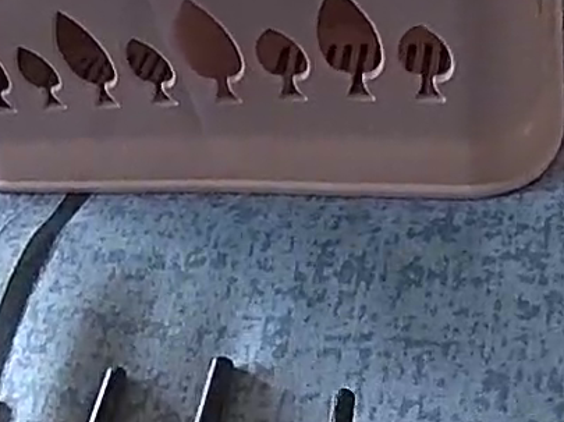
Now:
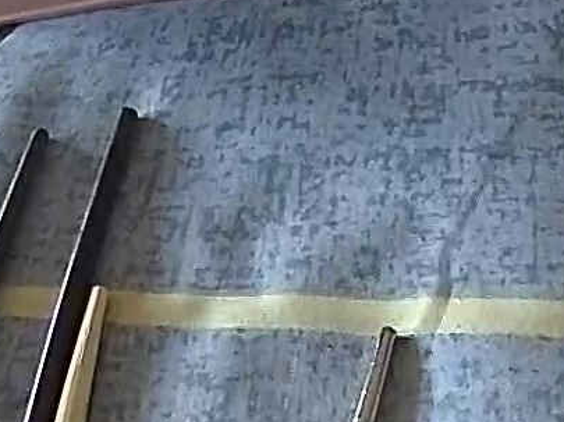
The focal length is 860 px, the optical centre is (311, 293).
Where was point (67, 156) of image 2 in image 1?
[148, 408]
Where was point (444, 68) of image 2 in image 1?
out of view
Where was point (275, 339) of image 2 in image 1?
out of view
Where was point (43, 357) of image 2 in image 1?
out of view
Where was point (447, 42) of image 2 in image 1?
out of view
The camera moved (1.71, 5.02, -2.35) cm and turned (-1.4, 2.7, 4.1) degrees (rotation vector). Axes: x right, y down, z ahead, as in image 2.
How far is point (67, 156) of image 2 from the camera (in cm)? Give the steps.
In image 1: (148, 408)
Lens distortion: too large to triangulate
Estimated depth ≈ 18.1 cm
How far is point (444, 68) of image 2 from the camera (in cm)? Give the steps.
In image 1: out of view, so can't triangulate
Estimated depth ≈ 17.2 cm
